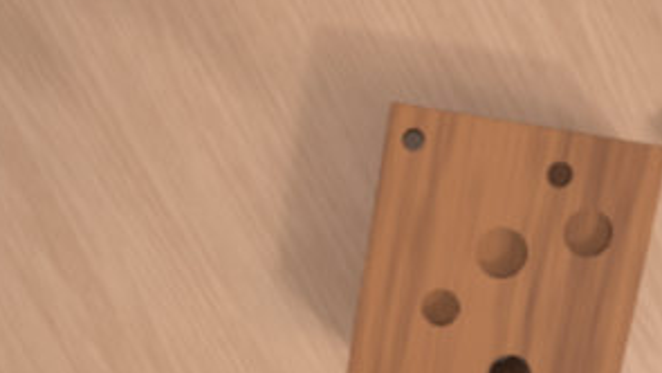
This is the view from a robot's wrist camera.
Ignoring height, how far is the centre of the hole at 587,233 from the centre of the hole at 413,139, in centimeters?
6.7
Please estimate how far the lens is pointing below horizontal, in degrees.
81
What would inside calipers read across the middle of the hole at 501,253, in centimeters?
1.8
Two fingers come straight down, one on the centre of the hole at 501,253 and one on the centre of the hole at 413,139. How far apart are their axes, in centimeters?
4.9
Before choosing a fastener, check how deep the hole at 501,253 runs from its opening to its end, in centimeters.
0.5
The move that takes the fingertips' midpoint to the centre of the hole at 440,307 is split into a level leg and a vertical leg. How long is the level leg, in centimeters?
1.8
